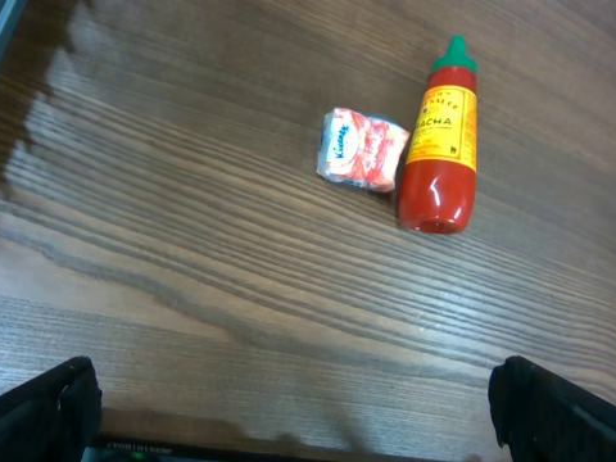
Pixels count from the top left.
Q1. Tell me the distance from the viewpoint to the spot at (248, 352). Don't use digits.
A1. three hundred thirty-five millimetres

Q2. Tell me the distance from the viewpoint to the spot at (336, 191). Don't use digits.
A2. three hundred sixty-one millimetres

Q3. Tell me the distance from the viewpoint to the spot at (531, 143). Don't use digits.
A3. four hundred thirty-five millimetres

